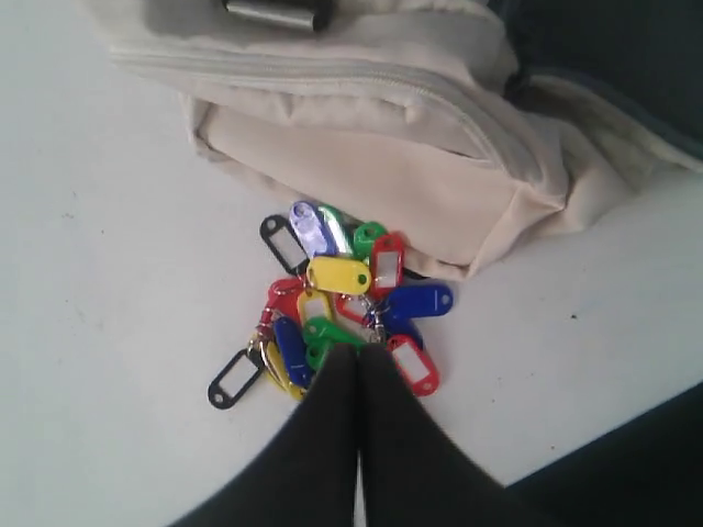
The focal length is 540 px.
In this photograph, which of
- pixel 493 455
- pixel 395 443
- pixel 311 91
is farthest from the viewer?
pixel 493 455

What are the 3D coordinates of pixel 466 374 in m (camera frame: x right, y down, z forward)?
(0.080, 0.093, 0.371)

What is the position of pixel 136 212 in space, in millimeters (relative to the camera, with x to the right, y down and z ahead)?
(-152, -19, 387)

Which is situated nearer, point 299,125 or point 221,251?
point 299,125

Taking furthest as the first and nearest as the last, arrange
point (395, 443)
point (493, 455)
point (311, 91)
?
1. point (493, 455)
2. point (311, 91)
3. point (395, 443)

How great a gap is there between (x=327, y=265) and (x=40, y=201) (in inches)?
8.38

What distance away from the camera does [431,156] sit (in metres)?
0.347

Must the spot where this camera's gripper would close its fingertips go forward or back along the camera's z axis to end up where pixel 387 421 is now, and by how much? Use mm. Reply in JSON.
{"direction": "back", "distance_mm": 35}

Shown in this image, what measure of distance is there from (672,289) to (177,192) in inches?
13.76

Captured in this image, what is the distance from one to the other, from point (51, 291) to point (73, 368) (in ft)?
0.183

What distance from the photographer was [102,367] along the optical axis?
1.236 ft

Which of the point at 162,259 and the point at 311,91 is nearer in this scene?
the point at 311,91

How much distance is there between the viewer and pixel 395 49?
0.218 metres

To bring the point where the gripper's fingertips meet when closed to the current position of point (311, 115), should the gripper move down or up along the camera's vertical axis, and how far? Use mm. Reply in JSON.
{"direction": "up", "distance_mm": 84}

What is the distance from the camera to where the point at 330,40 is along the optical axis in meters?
0.229

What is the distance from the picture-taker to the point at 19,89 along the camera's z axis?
0.396 meters

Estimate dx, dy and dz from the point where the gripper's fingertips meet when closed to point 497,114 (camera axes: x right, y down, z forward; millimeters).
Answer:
(59, -83, 104)

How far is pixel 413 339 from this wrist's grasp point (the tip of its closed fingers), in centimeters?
25.7

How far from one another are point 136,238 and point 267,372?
13.2cm

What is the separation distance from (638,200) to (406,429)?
0.355 m

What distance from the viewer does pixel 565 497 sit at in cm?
35.9

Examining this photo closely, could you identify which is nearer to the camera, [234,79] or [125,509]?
[234,79]

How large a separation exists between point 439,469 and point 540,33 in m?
0.283

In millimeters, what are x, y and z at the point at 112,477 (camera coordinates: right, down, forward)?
(-160, 161, 369)

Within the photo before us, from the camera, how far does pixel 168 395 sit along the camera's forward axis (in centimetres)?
37.4

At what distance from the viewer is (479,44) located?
226 millimetres

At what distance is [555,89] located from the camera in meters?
0.284
